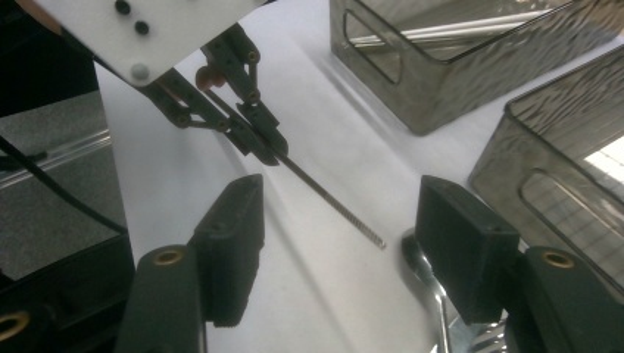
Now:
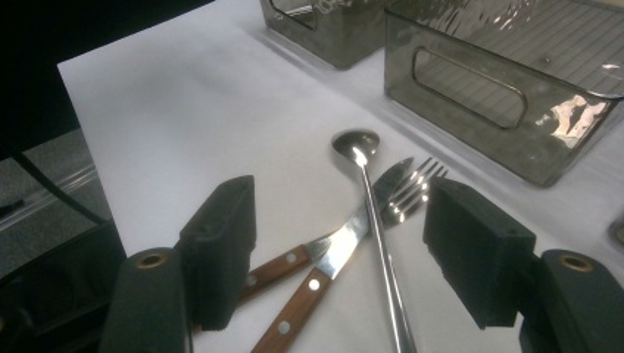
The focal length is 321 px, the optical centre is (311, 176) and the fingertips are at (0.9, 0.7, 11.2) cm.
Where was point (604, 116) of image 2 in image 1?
out of view
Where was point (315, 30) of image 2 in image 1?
[397, 84]
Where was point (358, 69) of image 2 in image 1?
[436, 137]
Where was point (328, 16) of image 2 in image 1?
[420, 78]
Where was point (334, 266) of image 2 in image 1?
out of view
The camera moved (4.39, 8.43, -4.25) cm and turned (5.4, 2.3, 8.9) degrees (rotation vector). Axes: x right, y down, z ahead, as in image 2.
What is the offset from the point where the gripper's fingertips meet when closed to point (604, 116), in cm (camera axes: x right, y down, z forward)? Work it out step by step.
Same point in image 1: out of view, so can't triangulate
Estimated depth: about 15.9 cm
Right of the camera = (x - centre x) * depth / focal length = (604 - 311) * 15.9 / 321 = 14.5 cm
Down from the camera = (y - centre y) * depth / focal length = (116 - 176) * 15.9 / 321 = -3.0 cm
Offset = (right, down, depth) - fingertips = (14.5, -3.0, 15.9) - (0.9, 0.7, 11.2) = (13.6, -3.7, 4.7) cm
Would the fingertips close on that exact spot? no
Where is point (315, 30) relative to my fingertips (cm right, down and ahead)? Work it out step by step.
Same point in image 1: (397, 84)
Lens distortion: small
With the camera's turn undone = (397, 84) rotated by (-5.4, -2.3, -8.9) degrees = (369, 106)
Shift in y = 106 - 30 = 76 px
Pixels from centre = 106 - 176 = -70 px
Depth = (focal length * move down - pixels from centre * move ahead) / shift = (321 * 8.43 - (-70) * (-4.25)) / 76 = (2706.03 - 297.5) / 76 = 2408.53 / 76 = 31.7 cm
Right of the camera: about 0.4 cm
Down from the camera: about -14.6 cm
Offset = (right, down, depth) - fingertips = (0.4, -14.6, 31.7) - (0.9, 0.7, 11.2) = (-0.5, -15.3, 20.5) cm
Would the fingertips close on that exact spot? no
